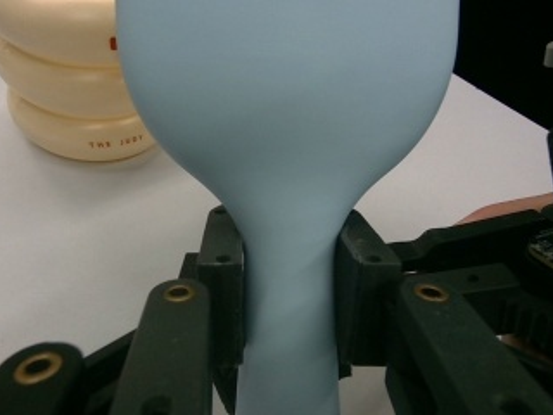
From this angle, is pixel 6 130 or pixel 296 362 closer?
pixel 296 362

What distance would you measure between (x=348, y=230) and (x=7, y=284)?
0.169 m

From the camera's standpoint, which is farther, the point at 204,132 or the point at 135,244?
the point at 135,244

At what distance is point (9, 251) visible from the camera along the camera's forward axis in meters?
0.181

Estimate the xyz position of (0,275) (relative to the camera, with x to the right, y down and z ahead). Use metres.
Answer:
(-0.134, 0.033, 0.171)

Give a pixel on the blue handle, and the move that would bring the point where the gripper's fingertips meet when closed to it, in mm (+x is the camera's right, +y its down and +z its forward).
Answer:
(291, 130), offset (1, -23, -38)

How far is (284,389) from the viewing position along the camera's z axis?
89 millimetres

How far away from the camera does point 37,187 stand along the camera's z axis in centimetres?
21.0

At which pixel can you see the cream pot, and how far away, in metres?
[66, 95], 0.187 metres

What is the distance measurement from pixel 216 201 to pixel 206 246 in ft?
0.525

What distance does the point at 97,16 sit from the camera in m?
0.166

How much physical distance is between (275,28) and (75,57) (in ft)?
0.482

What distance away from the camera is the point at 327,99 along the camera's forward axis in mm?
74

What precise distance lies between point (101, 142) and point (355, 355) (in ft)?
0.625

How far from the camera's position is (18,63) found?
0.181 metres

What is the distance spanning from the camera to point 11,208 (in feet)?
0.644

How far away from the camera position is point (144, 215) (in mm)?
218

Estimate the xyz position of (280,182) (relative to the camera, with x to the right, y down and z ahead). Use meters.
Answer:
(0.001, -0.005, 0.082)

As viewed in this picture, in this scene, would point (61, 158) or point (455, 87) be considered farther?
point (455, 87)
